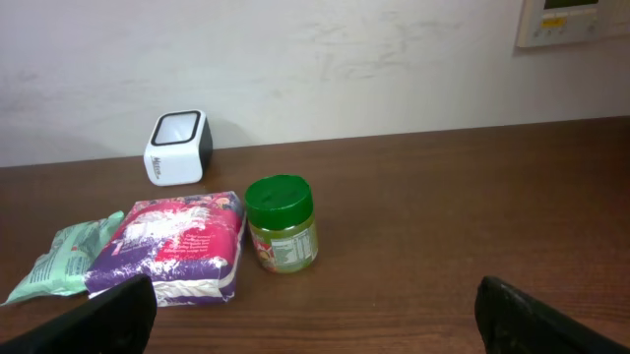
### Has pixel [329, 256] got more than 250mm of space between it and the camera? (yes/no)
Yes

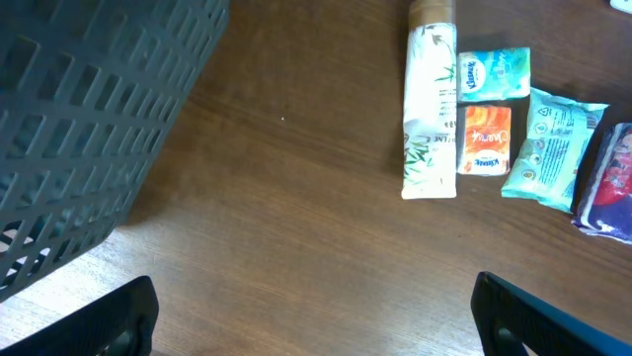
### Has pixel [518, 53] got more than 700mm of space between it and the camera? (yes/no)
No

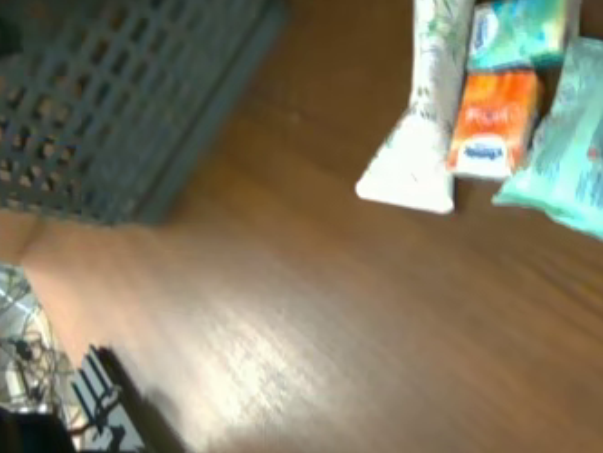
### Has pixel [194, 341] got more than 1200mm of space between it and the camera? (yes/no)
No

